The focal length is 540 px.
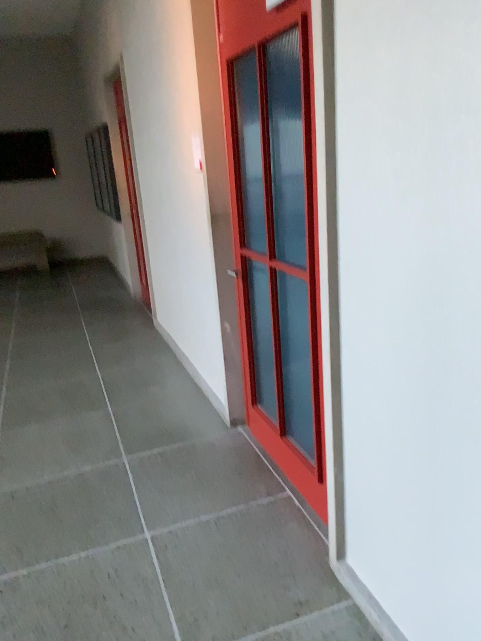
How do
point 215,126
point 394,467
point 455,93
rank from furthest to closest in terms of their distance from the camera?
point 215,126, point 394,467, point 455,93

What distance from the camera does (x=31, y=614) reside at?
199 centimetres

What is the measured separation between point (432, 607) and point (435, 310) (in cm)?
87

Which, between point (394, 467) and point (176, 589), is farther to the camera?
point (176, 589)

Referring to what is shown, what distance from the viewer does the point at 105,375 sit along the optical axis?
160 inches

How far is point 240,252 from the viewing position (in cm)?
282

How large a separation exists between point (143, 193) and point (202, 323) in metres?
1.98

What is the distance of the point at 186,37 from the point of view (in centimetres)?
289

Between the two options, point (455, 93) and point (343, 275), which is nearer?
point (455, 93)

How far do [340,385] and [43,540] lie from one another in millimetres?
1504

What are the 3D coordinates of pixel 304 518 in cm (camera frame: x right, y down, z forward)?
(28, 85, 233)

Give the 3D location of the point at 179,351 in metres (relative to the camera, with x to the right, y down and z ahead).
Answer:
(-0.49, 0.25, 4.34)

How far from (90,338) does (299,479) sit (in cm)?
311

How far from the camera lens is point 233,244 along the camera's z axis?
282cm

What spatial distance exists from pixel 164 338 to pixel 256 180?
2.40 meters

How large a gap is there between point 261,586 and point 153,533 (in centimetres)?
56

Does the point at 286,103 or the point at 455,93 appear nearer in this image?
the point at 455,93

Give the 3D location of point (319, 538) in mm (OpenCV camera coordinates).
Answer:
(321, 878, 2191)

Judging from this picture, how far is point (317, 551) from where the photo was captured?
2.17m

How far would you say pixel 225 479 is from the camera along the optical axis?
2.69 metres

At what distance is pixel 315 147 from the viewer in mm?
1662

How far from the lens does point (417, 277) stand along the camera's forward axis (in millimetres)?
1363

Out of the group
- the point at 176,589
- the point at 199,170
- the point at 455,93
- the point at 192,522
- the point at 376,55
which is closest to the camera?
the point at 455,93
